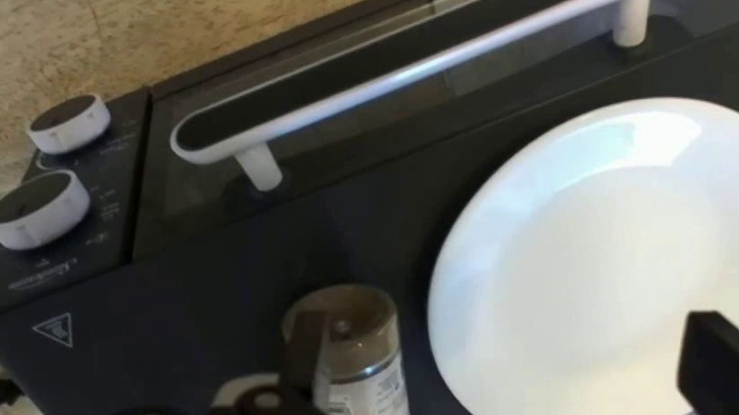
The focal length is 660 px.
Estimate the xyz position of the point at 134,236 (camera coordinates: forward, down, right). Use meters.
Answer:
(0.273, 0.012, -0.097)

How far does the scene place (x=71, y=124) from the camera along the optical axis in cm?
34.4

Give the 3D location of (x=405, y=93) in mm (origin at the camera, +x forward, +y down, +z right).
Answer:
(284, -49, 15)

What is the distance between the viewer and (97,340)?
0.269 metres

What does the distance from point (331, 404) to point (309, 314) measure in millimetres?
106

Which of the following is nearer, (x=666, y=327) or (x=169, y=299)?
(x=169, y=299)

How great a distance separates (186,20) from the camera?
41.5 centimetres

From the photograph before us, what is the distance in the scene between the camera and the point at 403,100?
0.922ft

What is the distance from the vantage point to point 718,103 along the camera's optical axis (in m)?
0.261

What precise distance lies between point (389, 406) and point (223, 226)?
0.312 ft

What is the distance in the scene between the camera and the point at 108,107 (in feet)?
1.301

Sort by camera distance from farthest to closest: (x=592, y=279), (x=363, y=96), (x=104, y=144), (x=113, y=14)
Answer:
(x=113, y=14)
(x=104, y=144)
(x=592, y=279)
(x=363, y=96)

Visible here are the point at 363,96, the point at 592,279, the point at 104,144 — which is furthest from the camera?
the point at 104,144

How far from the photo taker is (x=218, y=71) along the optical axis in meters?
0.382

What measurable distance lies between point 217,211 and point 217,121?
0.042m

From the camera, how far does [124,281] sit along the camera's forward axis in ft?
0.848

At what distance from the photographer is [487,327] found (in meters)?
0.281

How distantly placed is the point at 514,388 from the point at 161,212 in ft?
0.575

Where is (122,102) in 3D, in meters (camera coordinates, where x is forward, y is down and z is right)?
(0.397, -0.062, -0.146)

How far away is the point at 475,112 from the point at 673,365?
0.160 metres

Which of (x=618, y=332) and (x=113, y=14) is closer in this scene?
(x=618, y=332)

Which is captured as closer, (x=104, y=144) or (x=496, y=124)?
(x=496, y=124)

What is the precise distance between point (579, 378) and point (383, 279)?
0.367ft
